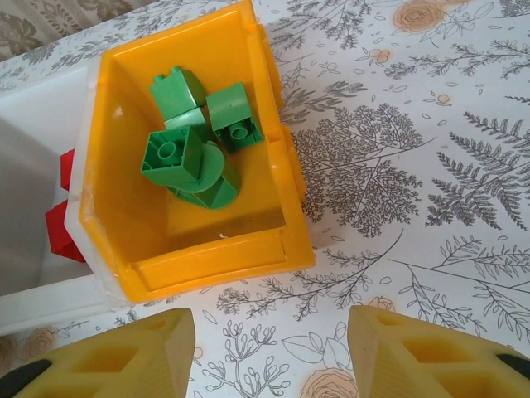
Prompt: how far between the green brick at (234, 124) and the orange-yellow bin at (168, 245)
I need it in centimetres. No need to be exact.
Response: It's about 10 centimetres.

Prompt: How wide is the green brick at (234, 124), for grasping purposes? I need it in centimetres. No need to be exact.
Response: The green brick at (234, 124): about 3 centimetres.

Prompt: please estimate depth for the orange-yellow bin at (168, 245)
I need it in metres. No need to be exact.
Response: Roughly 0.24 metres.

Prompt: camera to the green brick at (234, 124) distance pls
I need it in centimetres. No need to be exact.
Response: About 24 centimetres.

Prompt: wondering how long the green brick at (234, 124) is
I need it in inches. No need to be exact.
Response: About 2 inches, I think.

